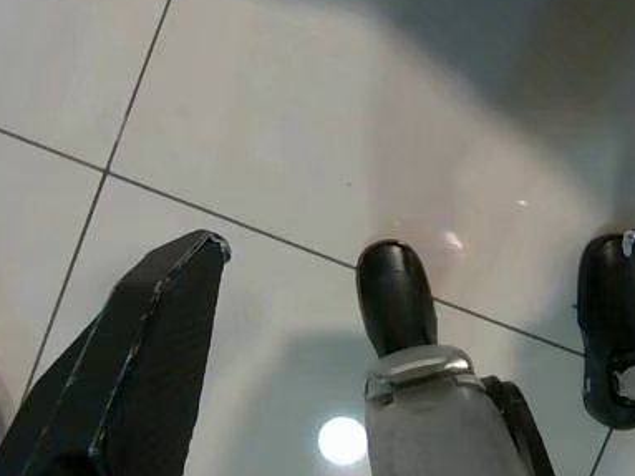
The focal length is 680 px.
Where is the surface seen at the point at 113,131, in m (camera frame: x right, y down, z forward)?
(-0.205, -0.109, 0.704)

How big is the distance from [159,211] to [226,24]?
7.93 inches

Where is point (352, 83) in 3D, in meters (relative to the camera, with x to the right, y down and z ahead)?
(0.035, -0.155, 0.672)

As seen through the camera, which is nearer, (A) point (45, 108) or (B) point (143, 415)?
(B) point (143, 415)

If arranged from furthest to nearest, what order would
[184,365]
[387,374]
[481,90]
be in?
[481,90], [387,374], [184,365]

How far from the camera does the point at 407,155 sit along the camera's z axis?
67.2 centimetres

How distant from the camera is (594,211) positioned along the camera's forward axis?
659mm

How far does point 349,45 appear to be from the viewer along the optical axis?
2.197 ft

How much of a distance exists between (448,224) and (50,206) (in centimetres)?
40.8

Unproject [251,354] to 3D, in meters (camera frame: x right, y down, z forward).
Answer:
(-0.066, 0.117, 0.711)

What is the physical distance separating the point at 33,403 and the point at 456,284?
62.6cm

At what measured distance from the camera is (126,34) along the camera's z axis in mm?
695

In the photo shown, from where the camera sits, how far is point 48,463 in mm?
70

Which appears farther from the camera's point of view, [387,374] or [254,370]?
[254,370]

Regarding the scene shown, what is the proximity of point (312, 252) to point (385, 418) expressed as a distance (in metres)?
0.373

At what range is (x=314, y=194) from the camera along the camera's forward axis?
0.685 meters

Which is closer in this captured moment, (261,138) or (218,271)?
(218,271)

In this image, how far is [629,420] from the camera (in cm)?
61.9

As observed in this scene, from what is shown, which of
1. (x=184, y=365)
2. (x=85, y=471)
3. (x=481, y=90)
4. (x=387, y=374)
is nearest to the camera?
(x=85, y=471)

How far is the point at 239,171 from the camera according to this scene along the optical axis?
0.692 meters

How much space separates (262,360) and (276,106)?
0.258 metres

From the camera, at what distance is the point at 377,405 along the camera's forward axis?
0.349 meters

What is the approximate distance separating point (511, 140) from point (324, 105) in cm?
19.1
